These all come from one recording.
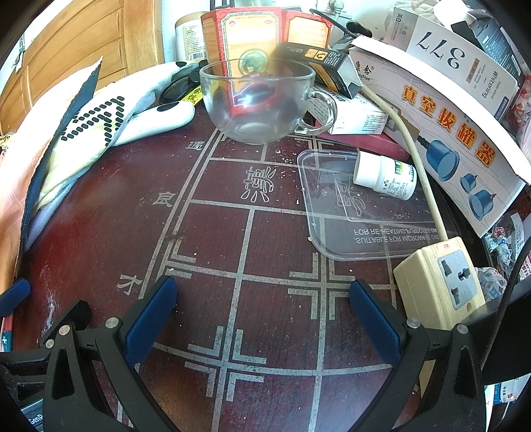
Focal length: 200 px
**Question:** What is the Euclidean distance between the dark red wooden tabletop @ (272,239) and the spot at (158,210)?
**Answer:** roughly 106 millimeters

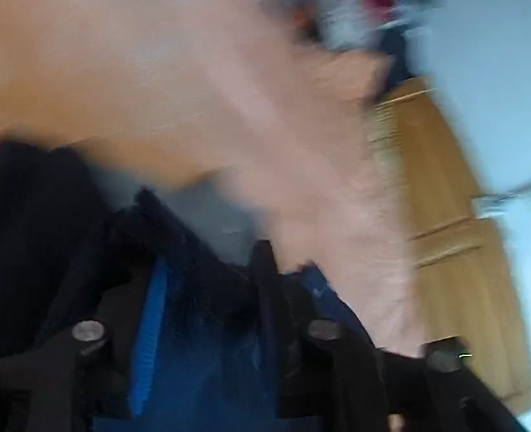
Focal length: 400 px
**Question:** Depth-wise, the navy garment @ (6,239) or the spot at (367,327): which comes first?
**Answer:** the navy garment @ (6,239)

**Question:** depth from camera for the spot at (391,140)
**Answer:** roughly 1515 millimeters

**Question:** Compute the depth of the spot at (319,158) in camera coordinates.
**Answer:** roughly 862 millimeters

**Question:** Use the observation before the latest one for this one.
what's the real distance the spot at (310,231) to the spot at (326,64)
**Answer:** roughly 185 millimeters

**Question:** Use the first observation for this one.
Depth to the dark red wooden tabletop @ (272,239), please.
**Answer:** roughly 160 millimeters

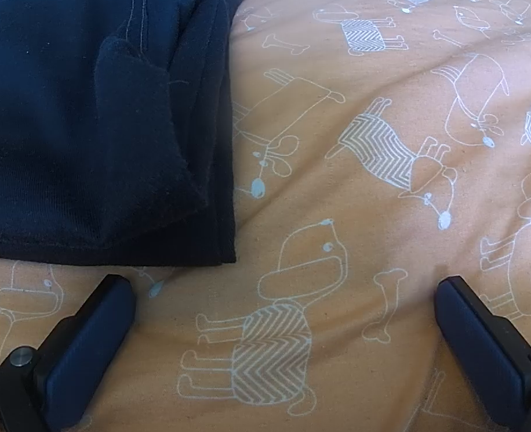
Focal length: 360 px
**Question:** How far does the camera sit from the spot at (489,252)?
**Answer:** roughly 115 millimeters

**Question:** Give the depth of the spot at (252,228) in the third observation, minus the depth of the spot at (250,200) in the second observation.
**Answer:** -270 millimeters

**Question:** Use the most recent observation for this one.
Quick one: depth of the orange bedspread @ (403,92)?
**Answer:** roughly 161 millimeters

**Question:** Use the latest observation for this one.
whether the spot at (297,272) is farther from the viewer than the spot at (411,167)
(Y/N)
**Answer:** N

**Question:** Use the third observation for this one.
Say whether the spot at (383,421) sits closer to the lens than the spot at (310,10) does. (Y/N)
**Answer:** Y

